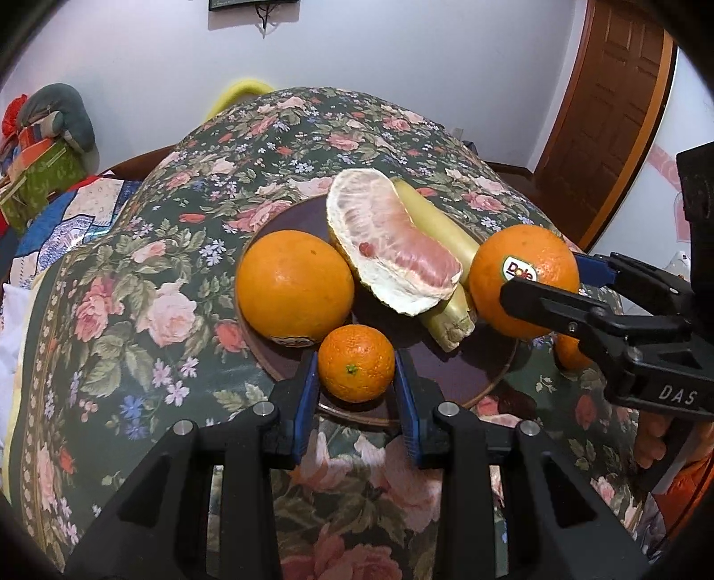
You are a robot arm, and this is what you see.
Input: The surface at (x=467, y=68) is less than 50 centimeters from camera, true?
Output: no
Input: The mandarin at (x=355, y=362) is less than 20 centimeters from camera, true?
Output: yes
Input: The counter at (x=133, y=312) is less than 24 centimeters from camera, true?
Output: yes
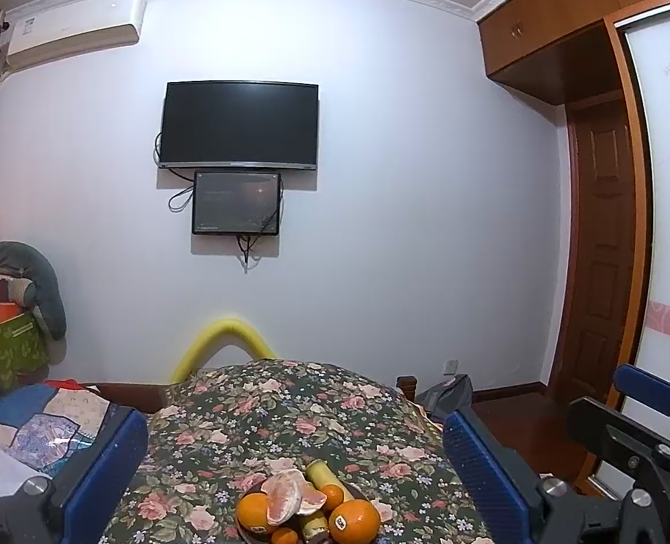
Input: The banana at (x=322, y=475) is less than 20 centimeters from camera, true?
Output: no
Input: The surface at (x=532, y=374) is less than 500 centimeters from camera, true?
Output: yes
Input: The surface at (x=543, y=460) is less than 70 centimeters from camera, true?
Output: no
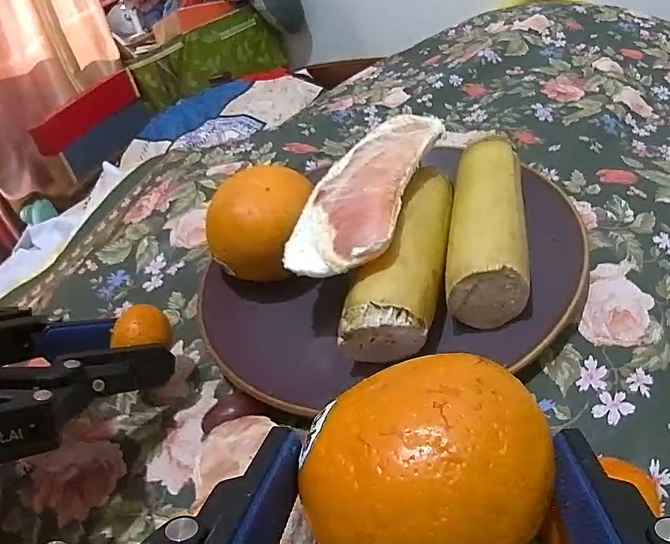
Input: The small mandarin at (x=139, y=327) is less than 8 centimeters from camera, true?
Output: no
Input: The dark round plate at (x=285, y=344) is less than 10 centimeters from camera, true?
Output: no
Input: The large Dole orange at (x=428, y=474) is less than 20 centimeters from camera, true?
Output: yes
